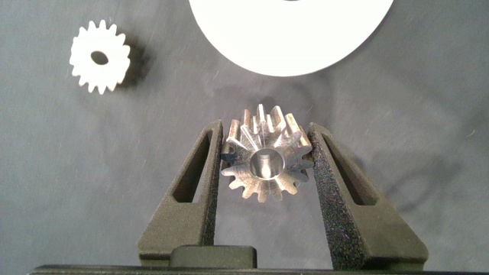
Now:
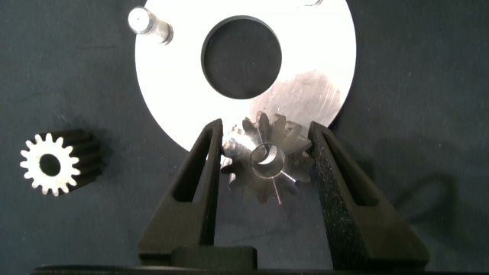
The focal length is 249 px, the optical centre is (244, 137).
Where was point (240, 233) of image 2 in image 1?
hidden
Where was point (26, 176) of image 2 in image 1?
[74, 72]
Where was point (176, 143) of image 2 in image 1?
[216, 53]
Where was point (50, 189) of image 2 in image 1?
[95, 87]
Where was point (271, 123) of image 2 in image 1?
moved
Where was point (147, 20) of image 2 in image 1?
out of view
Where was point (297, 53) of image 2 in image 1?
out of view
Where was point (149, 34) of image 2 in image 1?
out of view
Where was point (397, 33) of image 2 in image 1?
out of view
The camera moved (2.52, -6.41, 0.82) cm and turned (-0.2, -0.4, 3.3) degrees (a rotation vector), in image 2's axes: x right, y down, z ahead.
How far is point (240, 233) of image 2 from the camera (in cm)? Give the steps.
Match in image 1: hidden, so can't triangulate
Depth by eye ≈ 17.8 cm
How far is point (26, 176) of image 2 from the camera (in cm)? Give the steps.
Match in image 1: (74, 72)
Lens distortion: small
Corrected for the turn = (74, 72) rotated by (0.2, 0.4, -3.3) degrees = (73, 81)
Disparity in y = 81 - 176 = -95 px
Pixels from centre = 81 - 137 = -56 px
Depth = (focal length * move down - pixels from centre * move ahead) / disparity = (249 * (-6.41) - (-56) * 0.82) / (-95) = (-1596.09 - (-45.92)) / (-95) = -1550.17 / (-95) = 16.3 cm
